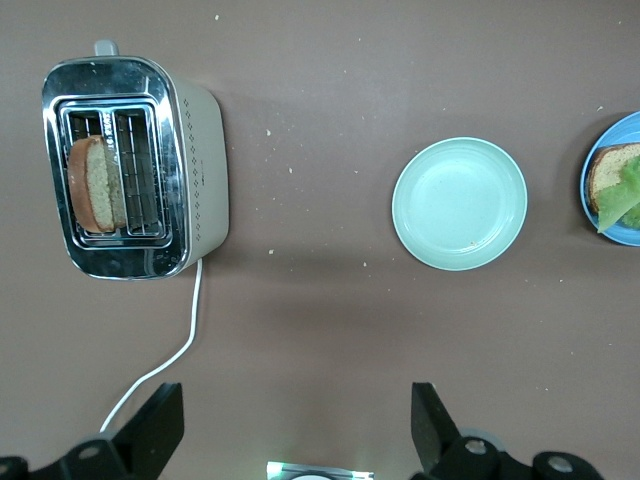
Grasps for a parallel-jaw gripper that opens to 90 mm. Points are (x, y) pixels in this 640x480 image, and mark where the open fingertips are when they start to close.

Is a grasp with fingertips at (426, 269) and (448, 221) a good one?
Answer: Yes

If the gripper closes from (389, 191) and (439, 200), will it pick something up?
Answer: Yes

